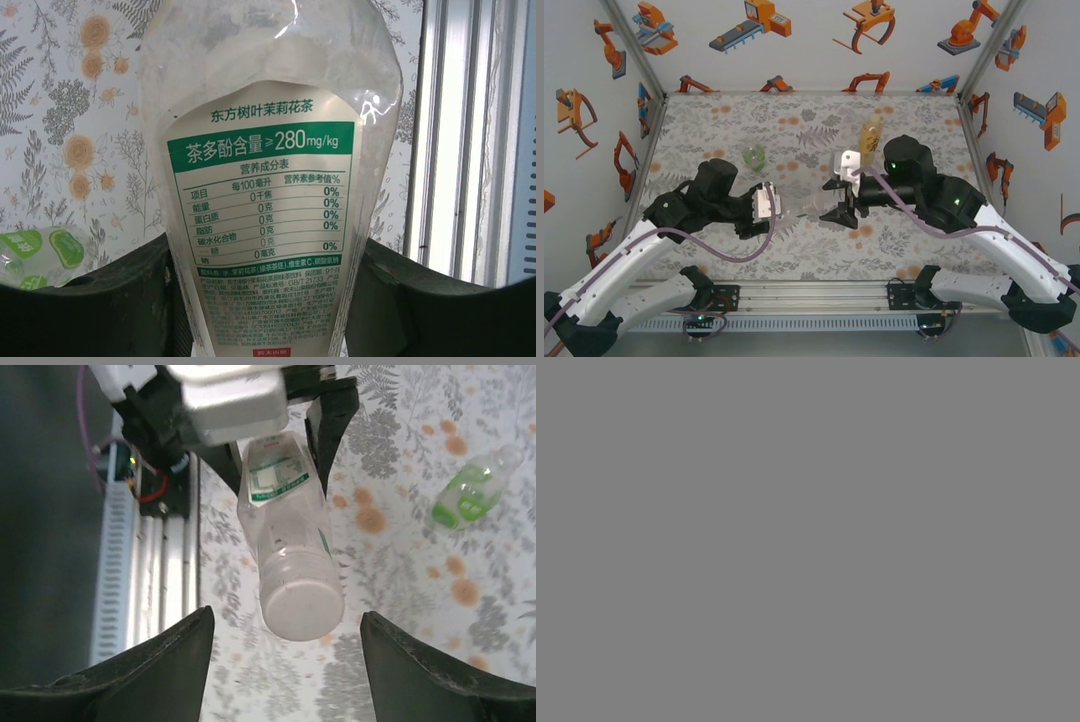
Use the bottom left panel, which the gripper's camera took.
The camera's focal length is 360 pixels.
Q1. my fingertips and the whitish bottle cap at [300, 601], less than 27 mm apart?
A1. Yes

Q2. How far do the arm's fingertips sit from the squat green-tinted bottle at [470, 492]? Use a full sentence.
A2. The Euclidean distance from the gripper fingertips to the squat green-tinted bottle at [470, 492] is 395 mm.

